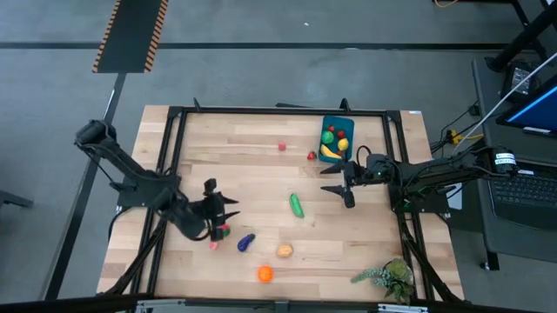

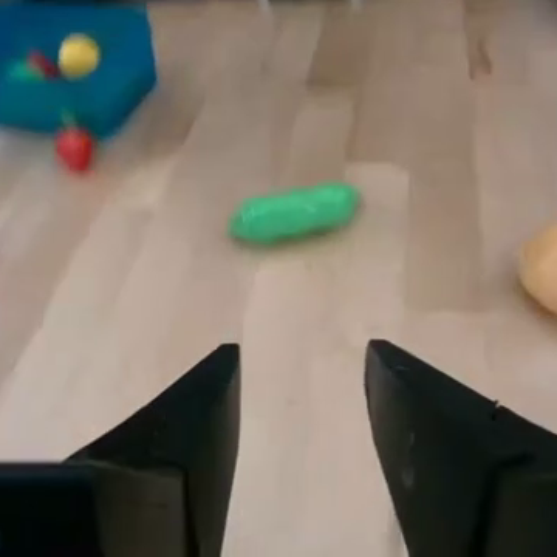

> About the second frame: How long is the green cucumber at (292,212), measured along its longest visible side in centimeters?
8.8 cm.
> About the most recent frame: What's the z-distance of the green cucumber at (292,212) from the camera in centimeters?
32.8 cm.
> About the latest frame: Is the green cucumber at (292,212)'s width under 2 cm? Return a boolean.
False
